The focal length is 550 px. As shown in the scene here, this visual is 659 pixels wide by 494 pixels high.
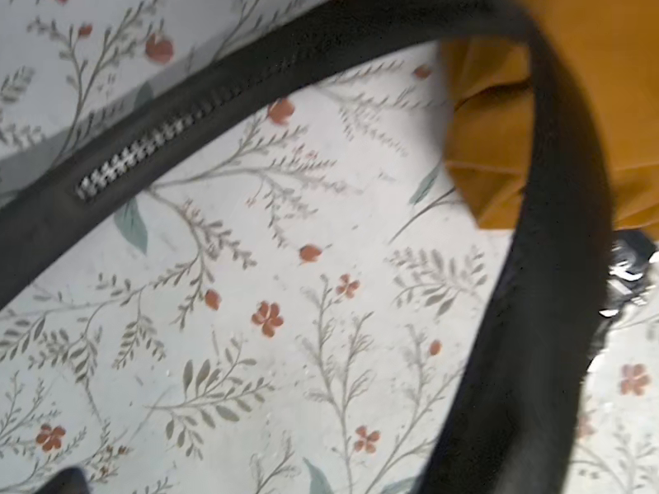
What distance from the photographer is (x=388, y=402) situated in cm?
30.1

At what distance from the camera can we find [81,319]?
0.313 metres

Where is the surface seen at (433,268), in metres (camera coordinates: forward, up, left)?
(0.296, -0.010, -0.056)

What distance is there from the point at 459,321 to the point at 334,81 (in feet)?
0.455

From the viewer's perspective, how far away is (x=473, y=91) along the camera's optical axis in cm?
24.0

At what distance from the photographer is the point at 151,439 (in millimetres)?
312

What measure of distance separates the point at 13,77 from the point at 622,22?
311 mm

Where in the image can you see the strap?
(525,343)

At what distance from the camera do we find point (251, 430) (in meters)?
0.307

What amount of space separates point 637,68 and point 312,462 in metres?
0.238

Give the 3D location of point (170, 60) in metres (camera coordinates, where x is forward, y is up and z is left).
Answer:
(0.305, 0.097, 0.087)

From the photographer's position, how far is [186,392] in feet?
1.016

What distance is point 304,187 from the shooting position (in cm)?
30.1

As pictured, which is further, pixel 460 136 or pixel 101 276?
pixel 101 276

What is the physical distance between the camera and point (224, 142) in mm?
303

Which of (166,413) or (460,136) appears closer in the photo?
(460,136)

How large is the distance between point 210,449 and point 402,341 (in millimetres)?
114
